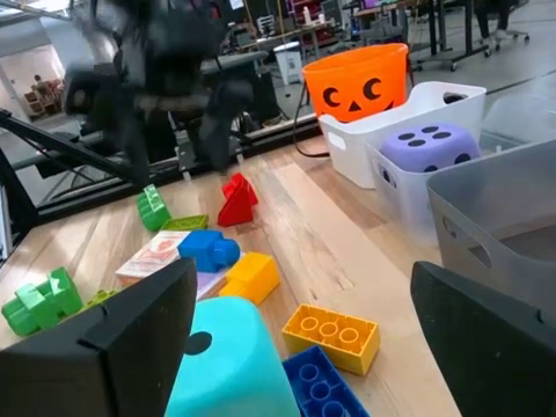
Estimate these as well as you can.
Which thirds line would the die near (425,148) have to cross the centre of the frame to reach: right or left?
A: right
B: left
B

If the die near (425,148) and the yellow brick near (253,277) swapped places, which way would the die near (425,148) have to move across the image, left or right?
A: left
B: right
A

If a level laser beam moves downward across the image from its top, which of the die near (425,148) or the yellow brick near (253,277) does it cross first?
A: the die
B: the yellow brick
A

